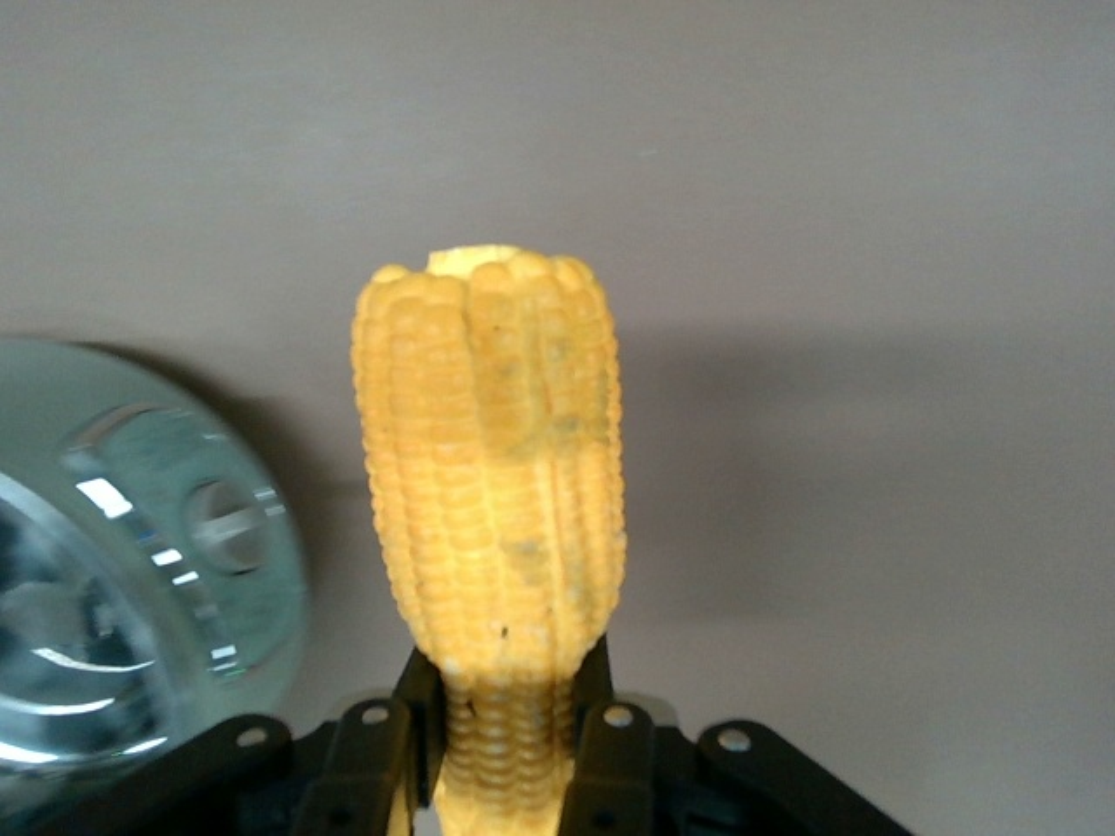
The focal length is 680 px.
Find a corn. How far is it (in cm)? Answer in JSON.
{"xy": [485, 364], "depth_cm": 11.1}
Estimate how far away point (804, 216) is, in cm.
32.8
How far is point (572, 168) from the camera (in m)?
0.319
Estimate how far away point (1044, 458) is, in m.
0.364
